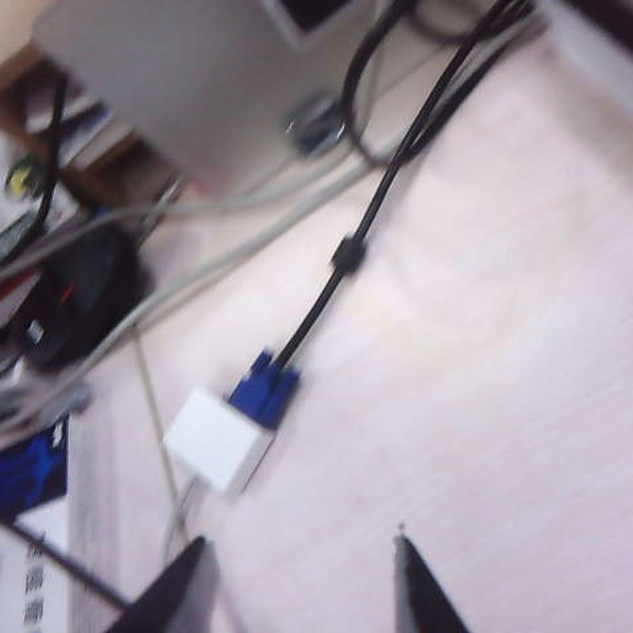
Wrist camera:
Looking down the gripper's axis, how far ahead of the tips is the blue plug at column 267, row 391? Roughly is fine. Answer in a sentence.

Counting only the direction the gripper points, the blue plug at column 267, row 391 is ahead of the jaw tips by 8 inches.

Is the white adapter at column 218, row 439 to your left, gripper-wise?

Yes.

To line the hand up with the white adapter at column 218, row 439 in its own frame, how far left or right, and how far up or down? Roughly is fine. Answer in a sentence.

The sideways and vertical offset from the gripper's axis to the white adapter at column 218, row 439 is 3 inches left and 5 inches down.

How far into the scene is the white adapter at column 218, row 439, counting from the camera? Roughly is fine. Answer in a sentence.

The camera sees the white adapter at column 218, row 439 at a depth of 13 inches.

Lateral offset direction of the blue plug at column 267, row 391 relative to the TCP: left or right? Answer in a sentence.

Measured against the claw, the blue plug at column 267, row 391 lies left.

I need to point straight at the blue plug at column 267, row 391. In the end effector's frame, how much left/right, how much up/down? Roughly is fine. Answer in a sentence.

The sideways and vertical offset from the gripper's axis to the blue plug at column 267, row 391 is 2 inches left and 4 inches down.

